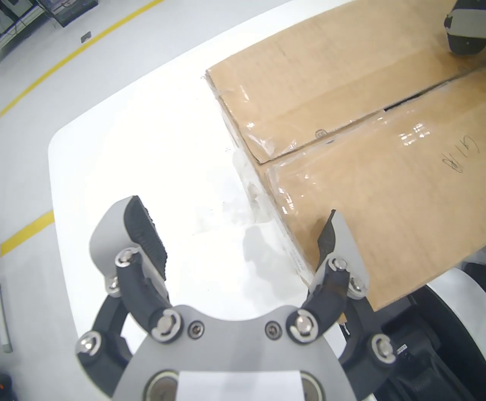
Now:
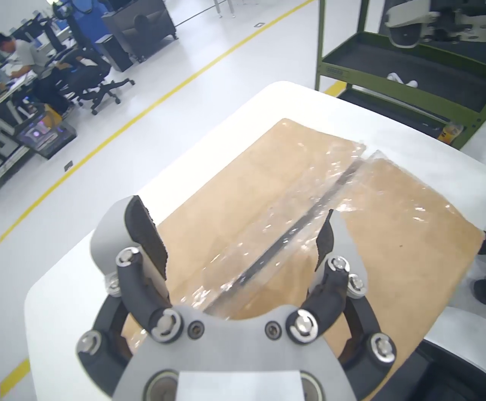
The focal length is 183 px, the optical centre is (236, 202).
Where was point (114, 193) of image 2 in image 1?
[135, 78]
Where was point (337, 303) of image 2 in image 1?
on the gripper
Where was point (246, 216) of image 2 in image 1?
[402, 43]
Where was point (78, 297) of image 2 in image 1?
[116, 145]
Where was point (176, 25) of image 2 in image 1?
out of view
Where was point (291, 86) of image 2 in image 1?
out of view
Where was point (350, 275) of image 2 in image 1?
on the gripper
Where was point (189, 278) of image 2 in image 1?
[326, 86]
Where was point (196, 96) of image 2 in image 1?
out of view
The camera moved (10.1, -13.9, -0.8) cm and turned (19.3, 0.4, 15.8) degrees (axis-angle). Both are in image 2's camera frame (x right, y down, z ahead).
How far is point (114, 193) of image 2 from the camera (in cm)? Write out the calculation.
Match in image 1: (135, 78)
Lens distortion: too large to triangulate
Depth: about 145.2 cm
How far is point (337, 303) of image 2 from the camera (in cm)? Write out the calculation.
Match in image 1: it moves with the camera, so can't triangulate
Depth: about 6.9 cm
